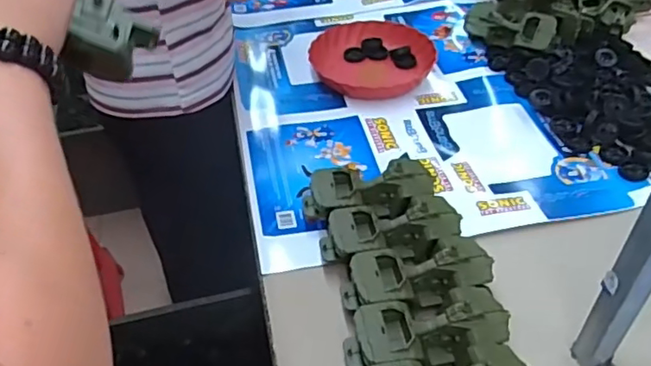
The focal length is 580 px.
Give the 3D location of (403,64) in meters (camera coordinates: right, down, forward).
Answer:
(0.154, -0.234, 1.137)

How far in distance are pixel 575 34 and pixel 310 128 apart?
1.818 feet

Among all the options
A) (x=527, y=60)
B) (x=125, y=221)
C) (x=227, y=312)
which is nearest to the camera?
(x=527, y=60)

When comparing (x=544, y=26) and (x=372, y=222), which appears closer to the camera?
(x=372, y=222)

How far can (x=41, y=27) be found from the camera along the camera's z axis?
1.202 ft

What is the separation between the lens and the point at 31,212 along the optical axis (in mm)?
285

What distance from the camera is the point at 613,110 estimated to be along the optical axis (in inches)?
38.07

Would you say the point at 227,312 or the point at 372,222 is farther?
the point at 227,312

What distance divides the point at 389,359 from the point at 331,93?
1.894 feet

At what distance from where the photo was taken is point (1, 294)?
0.779 ft

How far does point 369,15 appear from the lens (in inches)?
50.88

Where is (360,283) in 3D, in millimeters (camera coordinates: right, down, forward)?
(43, 123, 704)

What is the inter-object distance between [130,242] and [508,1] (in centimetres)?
127.4

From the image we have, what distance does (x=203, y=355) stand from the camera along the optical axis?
1253 mm

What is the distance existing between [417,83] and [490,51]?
18.9 centimetres

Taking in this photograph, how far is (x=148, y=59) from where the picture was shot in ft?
3.146

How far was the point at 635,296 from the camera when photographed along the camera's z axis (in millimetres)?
577

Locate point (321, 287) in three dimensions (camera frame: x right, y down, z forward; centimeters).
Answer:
(-0.5, 14.0, 77.1)

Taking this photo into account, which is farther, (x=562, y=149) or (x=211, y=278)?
(x=211, y=278)

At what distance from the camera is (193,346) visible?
4.130 ft

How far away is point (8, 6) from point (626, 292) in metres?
0.579

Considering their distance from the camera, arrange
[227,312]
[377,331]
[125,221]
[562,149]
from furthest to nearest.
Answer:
[125,221]
[227,312]
[562,149]
[377,331]

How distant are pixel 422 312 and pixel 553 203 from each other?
0.281m
